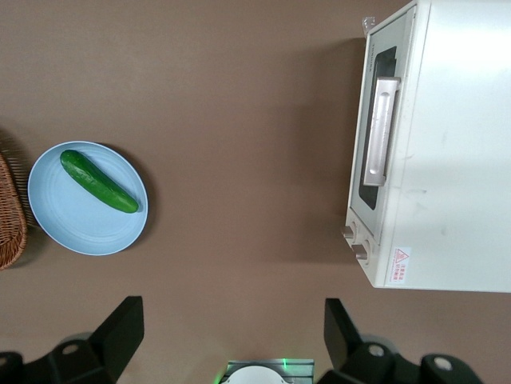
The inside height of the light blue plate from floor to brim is 0.020 m.
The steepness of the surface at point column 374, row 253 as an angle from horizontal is 90°.
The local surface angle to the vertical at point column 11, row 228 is 78°.
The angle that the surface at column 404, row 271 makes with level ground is 1°.
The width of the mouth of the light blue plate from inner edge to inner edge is 0.211 m.
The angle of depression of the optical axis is 74°.
